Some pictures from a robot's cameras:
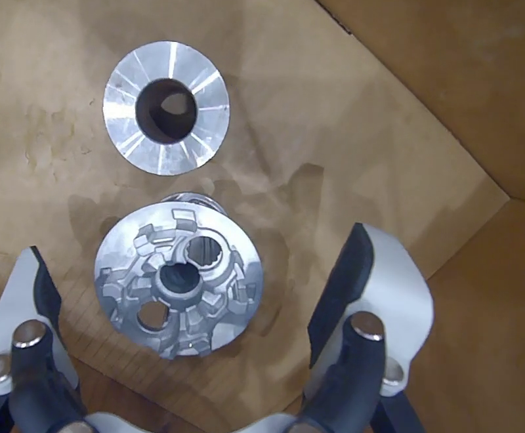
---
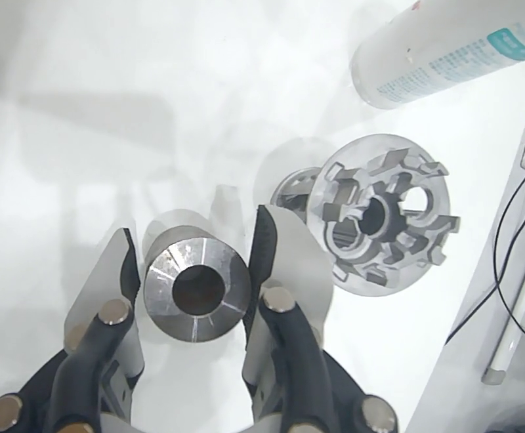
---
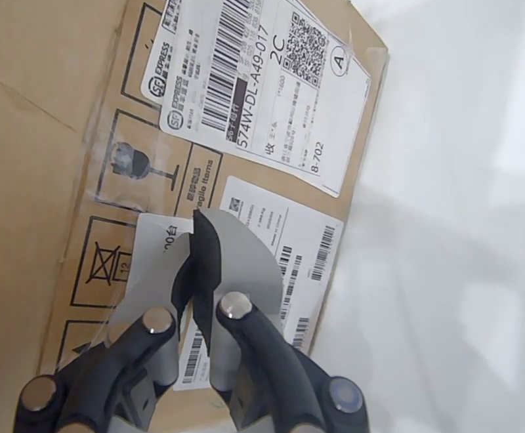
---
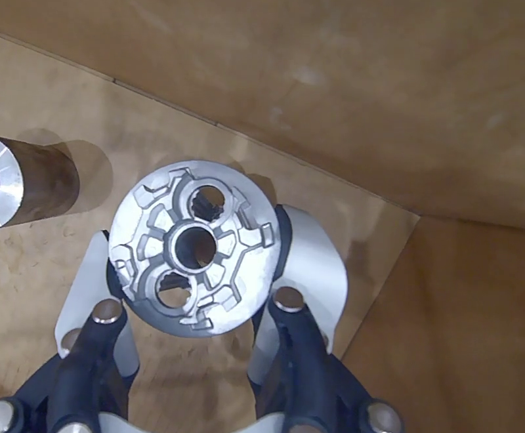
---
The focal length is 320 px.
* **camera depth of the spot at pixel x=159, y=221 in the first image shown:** 9.6 cm
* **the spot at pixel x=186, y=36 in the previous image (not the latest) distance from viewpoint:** 11.1 cm
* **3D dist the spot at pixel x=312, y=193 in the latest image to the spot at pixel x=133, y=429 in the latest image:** 13.2 cm
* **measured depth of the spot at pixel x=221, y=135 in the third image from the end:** 15.2 cm
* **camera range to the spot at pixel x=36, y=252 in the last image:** 15.7 cm
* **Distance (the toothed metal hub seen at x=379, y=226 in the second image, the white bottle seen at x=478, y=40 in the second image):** 7.0 cm
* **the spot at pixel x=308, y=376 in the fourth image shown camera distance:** 7.1 cm
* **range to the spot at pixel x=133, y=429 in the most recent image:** 5.7 cm
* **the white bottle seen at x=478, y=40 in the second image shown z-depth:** 11.1 cm
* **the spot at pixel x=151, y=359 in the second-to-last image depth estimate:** 7.3 cm
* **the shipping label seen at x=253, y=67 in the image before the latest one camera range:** 13.5 cm
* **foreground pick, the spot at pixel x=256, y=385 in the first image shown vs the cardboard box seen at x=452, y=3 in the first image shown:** The cardboard box seen at x=452, y=3 in the first image shown
